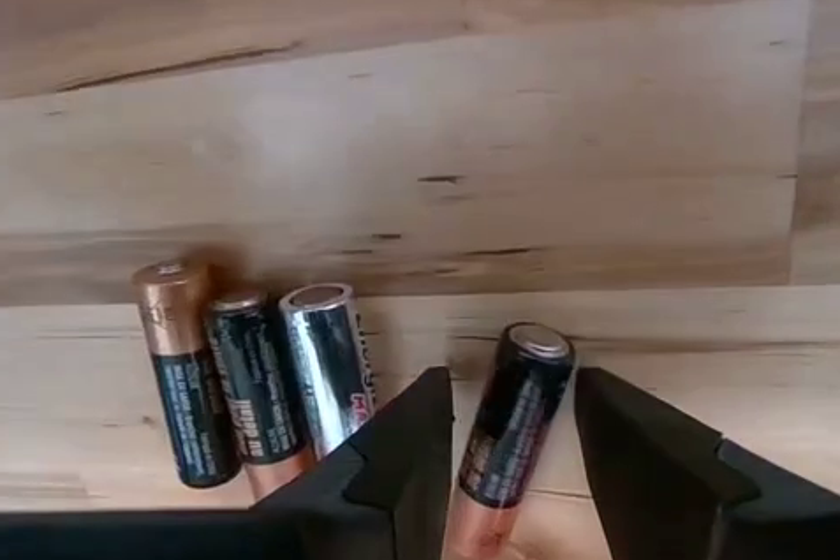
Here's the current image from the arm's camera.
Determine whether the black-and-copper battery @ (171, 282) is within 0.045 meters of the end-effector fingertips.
No
